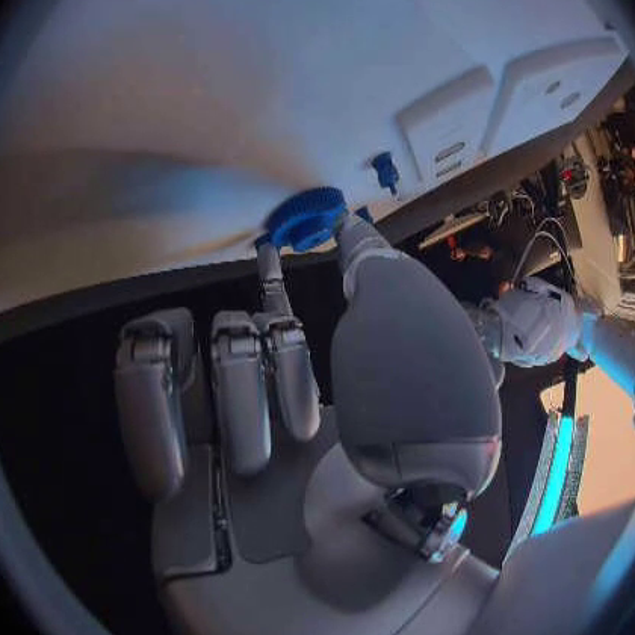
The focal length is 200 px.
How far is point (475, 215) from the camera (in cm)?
119.7
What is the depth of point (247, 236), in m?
0.15
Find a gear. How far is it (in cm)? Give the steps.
Pixel: (306, 218)
Endpoints: (269, 239), (343, 201)
Apparent span = √((343 - 269)² + (239 - 201)²) = 83 px
Real span ≈ 5.6 cm
Distance from the camera = focal length × real span / apparent span = 200 × 5.6 / 83 = 13.5 cm
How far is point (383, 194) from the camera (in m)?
0.18
